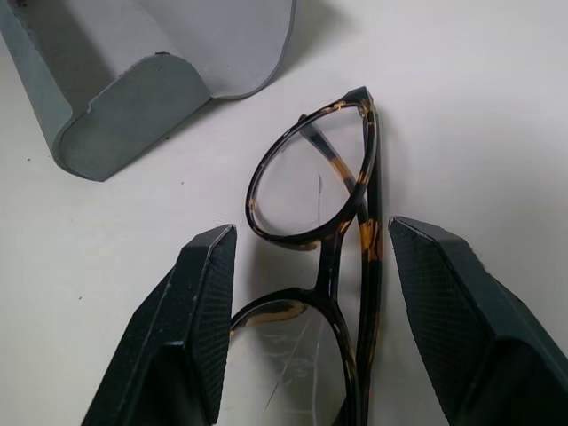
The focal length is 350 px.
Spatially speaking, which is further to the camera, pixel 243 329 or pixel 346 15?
pixel 346 15

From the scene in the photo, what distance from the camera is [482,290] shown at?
0.210ft

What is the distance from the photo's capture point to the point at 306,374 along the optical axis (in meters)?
0.100

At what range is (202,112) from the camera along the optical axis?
152 mm

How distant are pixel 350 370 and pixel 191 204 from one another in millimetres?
79

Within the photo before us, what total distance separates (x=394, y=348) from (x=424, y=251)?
33 mm

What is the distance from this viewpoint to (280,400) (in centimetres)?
9.8

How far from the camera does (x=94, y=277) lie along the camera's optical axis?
126mm

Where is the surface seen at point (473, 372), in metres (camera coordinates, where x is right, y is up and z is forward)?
(0.034, -0.028, 0.062)

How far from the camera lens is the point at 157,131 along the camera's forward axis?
0.466ft

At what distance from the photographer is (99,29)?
0.622 feet

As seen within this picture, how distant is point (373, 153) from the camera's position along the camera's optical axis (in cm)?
11.9

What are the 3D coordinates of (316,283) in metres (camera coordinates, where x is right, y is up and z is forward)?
(0.011, -0.022, 0.109)

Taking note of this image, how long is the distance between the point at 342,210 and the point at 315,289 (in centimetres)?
2.7

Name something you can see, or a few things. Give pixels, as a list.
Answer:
- glasses (330, 267)

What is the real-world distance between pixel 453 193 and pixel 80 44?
19.3 centimetres
